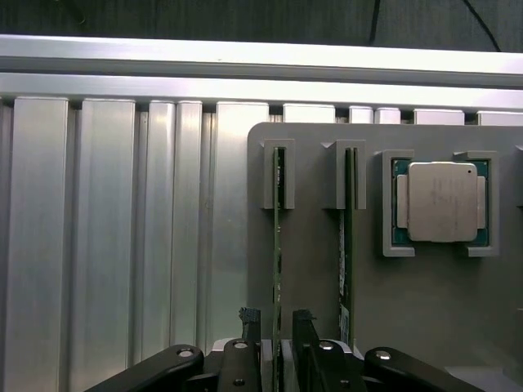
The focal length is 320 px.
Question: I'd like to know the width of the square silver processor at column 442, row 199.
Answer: 1.5 inches

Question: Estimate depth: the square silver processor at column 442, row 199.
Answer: 6.8 inches

